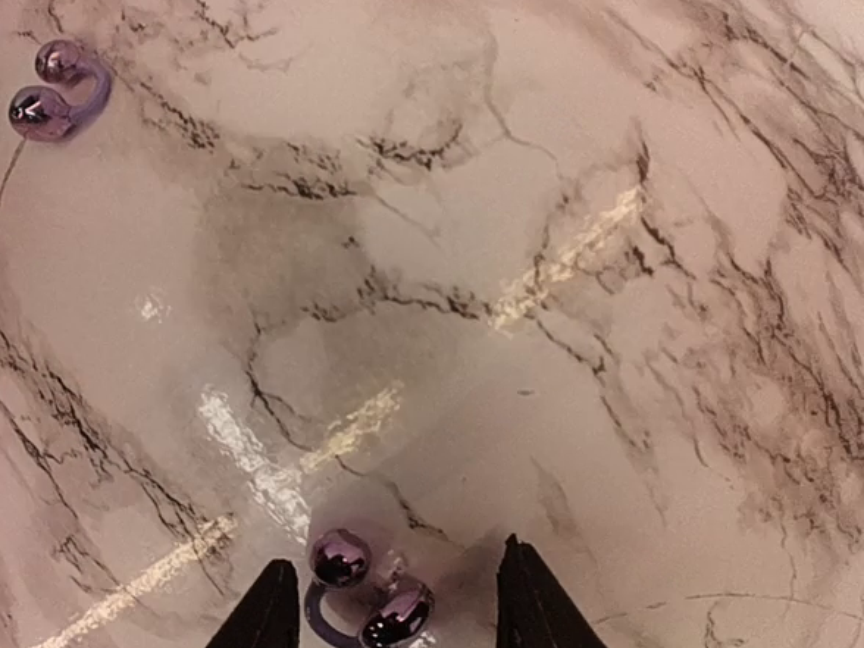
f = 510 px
> Measure how far the small shiny earbud @ (43, 116) is from the gripper's fingertips. Roughly is fine.
roughly 14 cm
